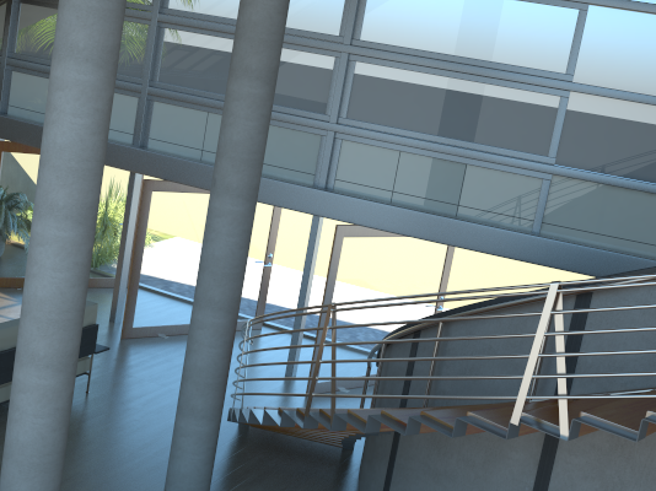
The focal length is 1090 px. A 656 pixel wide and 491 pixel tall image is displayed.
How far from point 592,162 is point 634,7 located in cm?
161

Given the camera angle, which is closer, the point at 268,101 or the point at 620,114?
the point at 268,101

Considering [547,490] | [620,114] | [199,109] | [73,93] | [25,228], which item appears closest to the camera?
[73,93]

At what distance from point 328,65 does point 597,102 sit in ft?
9.79

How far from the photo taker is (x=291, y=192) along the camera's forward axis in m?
12.3

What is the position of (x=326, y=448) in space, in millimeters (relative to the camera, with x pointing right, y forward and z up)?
(-19, 10681, -2001)

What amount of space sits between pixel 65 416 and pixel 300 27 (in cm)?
689

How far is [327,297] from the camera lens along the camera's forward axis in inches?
476

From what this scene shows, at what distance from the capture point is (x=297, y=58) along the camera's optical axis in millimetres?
12486

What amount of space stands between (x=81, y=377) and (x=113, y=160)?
3063 millimetres

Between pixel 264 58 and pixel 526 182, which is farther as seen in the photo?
pixel 526 182

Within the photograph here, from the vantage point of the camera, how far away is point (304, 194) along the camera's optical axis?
40.3 ft

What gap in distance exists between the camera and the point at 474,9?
11.7 metres

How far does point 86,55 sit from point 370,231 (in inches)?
256

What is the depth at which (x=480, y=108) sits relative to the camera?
38.8 feet

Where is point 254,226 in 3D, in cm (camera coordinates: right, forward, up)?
(-96, 1424, 25)

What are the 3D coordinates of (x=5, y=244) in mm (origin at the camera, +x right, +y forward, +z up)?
(-4304, 14410, 9)

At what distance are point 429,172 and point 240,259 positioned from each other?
13.1ft

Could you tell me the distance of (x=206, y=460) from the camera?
8926 millimetres

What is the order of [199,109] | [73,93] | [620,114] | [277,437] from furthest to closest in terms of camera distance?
[199,109], [620,114], [277,437], [73,93]

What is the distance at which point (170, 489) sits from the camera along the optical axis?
8.97 metres

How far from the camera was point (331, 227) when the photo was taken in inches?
977
